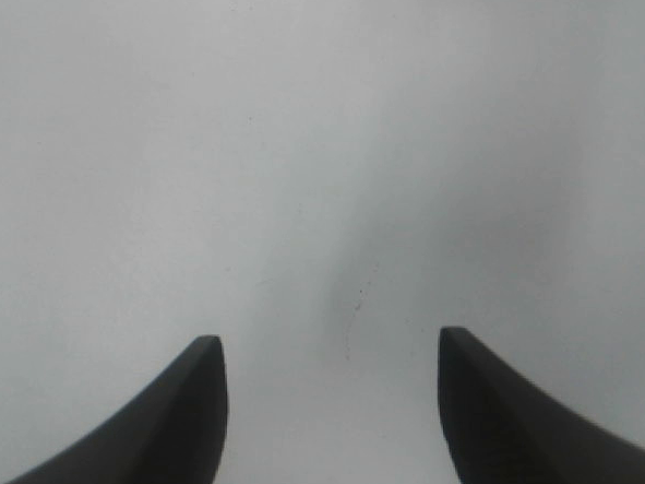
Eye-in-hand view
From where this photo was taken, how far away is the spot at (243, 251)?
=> 9.4 in
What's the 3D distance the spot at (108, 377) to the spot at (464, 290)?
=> 6.2 in
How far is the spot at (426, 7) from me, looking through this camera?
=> 9.5 in
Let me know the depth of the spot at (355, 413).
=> 9.6 in
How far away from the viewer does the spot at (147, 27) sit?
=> 9.2 in
